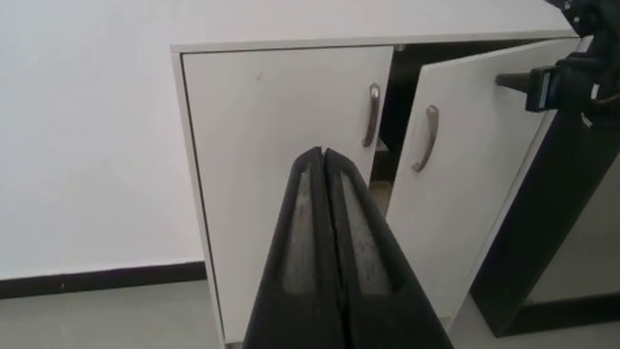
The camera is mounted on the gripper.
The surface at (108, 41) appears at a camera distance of 681 mm.
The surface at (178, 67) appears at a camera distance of 430 mm.
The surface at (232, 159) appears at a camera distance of 526 mm.
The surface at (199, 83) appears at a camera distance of 450 mm.
